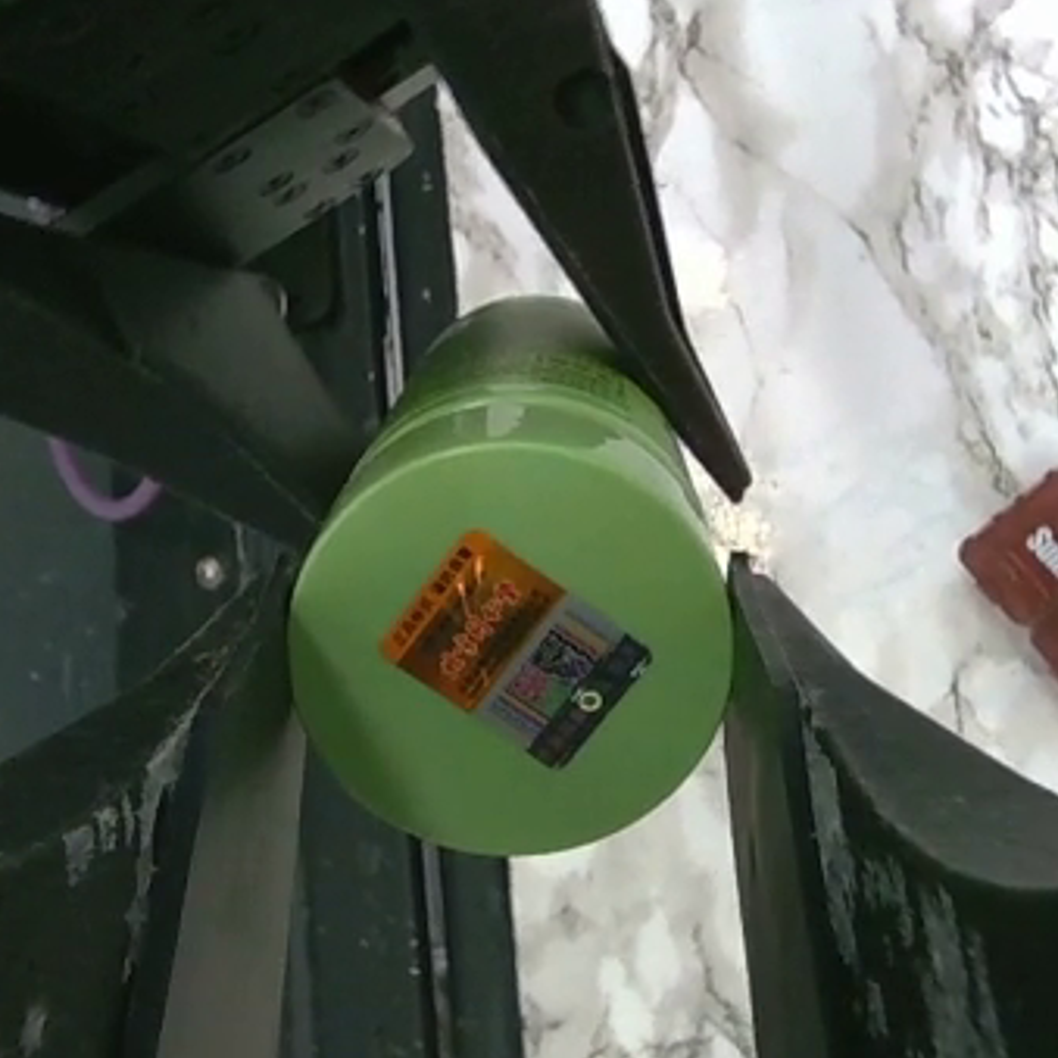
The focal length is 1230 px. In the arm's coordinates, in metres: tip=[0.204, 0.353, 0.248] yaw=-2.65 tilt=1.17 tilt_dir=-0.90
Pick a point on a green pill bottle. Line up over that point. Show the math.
Green pill bottle: at (513, 613)
Spot straight below the gripper: (874, 695)
Error right in the picture ≈ 0.006 m (as if seen from straight overhead; perspective puts the point's pixel left of the landing spot)
Error up in the picture ≈ -0.003 m
Picture right, in the arm's axes = (cos(yaw), sin(yaw)) = (cos(-2.65), sin(-2.65)) = (-0.882, -0.472)
Picture up, in the arm's axes = (-sin(yaw), cos(yaw)) = (0.472, -0.882)
Move = error right × picture right + error up × picture up = 0.006 × (-0.882, -0.472) + (-0.003) × (0.472, -0.882) = (-0.007, 0.000) m
Goal = tip + move = (0.204, 0.353) + (-0.007, 0.000) = (0.197, 0.353) m
Distance to move = √((-0.007)² + 0.000²) = 0.007 m
Lined up before moving (within 0.02 m)? 0.007 < 0.02, so yes
